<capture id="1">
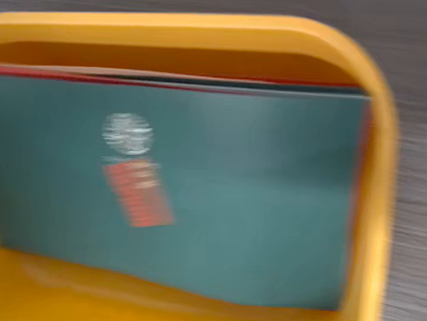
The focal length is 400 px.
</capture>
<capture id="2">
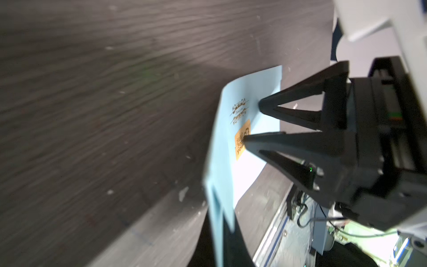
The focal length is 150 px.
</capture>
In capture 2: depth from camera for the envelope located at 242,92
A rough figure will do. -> 141 mm.
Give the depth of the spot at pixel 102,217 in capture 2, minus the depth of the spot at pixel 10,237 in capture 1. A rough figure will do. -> -181 mm.
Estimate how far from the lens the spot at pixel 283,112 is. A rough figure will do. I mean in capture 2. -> 151 mm.
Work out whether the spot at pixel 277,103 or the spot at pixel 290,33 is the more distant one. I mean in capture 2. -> The spot at pixel 290,33.
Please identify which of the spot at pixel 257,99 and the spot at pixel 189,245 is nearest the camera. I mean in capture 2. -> The spot at pixel 189,245.
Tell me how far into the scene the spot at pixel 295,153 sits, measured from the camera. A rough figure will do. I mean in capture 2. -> 98 mm.
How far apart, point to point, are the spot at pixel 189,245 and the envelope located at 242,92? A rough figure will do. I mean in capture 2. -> 135 mm.
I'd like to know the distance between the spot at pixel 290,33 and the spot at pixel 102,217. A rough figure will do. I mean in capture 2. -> 264 mm.
